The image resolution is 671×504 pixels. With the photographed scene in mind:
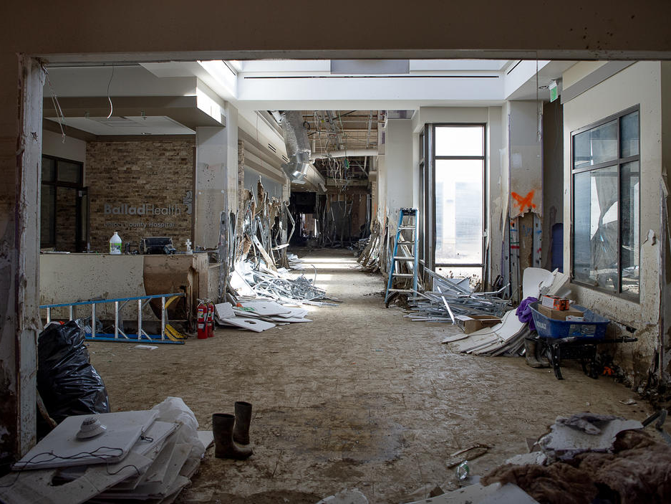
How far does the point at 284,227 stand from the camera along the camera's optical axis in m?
19.3

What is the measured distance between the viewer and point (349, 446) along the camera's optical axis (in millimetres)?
3336

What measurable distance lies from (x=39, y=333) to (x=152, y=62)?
6.06 feet

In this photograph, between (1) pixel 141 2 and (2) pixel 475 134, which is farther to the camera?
(2) pixel 475 134

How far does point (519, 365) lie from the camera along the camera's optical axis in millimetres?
5405

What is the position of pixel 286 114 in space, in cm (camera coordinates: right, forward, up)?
(-99, 1010, 278)

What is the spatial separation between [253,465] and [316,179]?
18.1 metres

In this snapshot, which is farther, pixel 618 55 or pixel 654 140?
pixel 654 140

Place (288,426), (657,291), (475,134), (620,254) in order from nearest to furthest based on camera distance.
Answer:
(288,426) → (657,291) → (620,254) → (475,134)

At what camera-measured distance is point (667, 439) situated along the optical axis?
10.9 feet

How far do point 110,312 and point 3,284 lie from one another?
13.9 ft

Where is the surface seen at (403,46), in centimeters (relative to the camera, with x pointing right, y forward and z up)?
(40, 298, 122)

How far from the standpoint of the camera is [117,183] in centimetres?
1086

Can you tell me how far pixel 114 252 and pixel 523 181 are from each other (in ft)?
21.3

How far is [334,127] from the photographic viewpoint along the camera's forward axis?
12578 mm

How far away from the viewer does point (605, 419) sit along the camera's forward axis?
3.14 metres

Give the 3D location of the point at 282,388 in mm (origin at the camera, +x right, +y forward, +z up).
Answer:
(-482, 4548, -1238)

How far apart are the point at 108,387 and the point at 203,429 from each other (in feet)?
4.73

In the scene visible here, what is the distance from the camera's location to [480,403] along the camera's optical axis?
416cm

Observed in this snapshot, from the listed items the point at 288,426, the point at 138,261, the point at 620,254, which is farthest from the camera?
the point at 138,261

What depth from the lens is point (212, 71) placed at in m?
7.21

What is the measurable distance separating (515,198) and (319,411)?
5821 millimetres

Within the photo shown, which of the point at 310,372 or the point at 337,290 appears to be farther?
the point at 337,290
